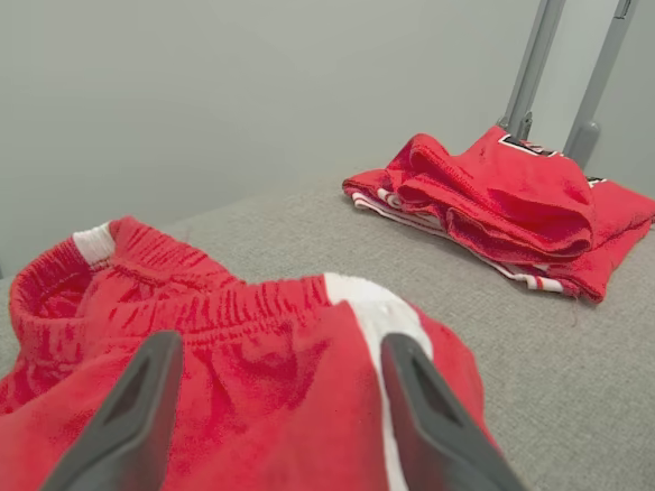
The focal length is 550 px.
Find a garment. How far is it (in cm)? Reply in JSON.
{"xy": [551, 222], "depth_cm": 32.5}
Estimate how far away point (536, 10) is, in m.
1.017
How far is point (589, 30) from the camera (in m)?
1.019
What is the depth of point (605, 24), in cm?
99.4
